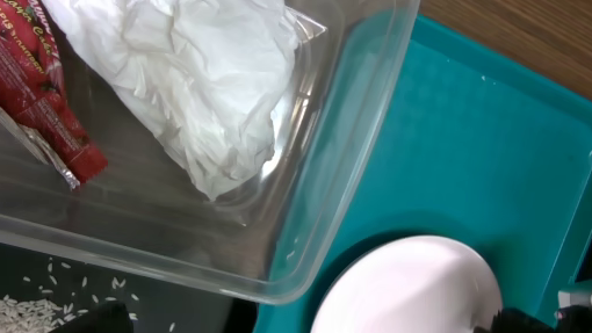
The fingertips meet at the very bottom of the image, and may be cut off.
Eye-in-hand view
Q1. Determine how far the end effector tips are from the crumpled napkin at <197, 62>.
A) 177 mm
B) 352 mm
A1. A) 177 mm

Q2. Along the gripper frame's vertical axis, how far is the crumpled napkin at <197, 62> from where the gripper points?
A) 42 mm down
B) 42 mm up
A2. B) 42 mm up

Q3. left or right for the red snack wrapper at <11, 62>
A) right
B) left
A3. B) left

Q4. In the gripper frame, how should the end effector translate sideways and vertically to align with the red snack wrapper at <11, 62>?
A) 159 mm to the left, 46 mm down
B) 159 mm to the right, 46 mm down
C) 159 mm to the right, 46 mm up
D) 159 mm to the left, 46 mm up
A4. D) 159 mm to the left, 46 mm up

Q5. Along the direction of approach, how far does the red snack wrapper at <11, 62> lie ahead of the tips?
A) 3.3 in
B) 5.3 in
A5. B) 5.3 in

